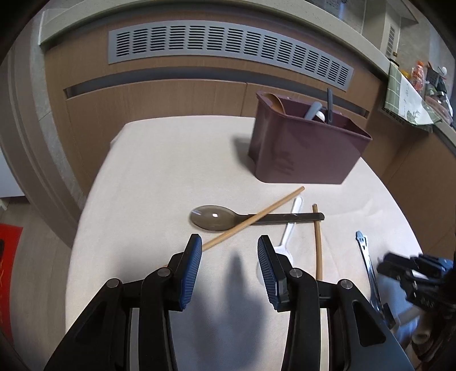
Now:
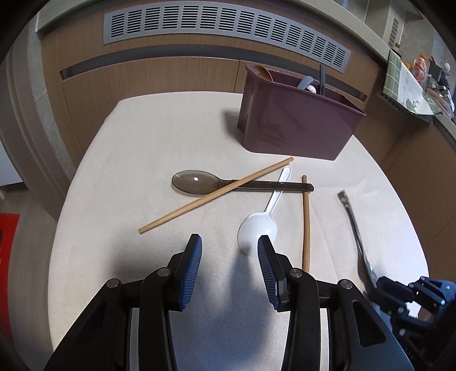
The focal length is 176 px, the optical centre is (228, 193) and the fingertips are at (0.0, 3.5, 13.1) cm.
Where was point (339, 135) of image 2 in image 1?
[347, 160]
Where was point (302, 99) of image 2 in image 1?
[315, 130]
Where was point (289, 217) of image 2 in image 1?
[302, 247]
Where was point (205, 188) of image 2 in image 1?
[223, 224]
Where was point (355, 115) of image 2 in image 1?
[363, 140]
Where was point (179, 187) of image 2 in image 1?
[198, 224]
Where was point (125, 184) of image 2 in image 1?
[139, 218]
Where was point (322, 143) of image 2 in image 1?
[330, 169]
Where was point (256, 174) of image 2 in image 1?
[271, 207]
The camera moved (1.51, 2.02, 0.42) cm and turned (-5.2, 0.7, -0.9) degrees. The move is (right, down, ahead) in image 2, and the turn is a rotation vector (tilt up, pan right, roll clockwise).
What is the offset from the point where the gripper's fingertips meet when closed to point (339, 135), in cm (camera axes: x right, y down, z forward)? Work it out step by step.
Same point in image 1: (347, 160)
Lens distortion: too large to triangulate
Depth ~ 22.1 cm
Right of the camera ~ 17.1 cm
Down from the camera ~ -8.9 cm
From the fingertips = (right, down, depth) - fingertips = (17.1, -8.9, 22.1) - (0.0, 3.5, 13.1) = (17.1, -12.4, 9.0) cm
Would closing now pinch that exact spot? no
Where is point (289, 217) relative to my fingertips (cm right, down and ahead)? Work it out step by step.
Same point in image 1: (302, 247)
Lens distortion: too large to triangulate
Depth ~ 18.1 cm
Right of the camera ~ 6.6 cm
Down from the camera ~ 2.6 cm
From the fingertips = (right, down, depth) - fingertips = (6.6, 2.6, 18.1) - (0.0, 3.5, 13.1) = (6.6, -0.9, 5.0) cm
Would closing now pinch that exact spot? no
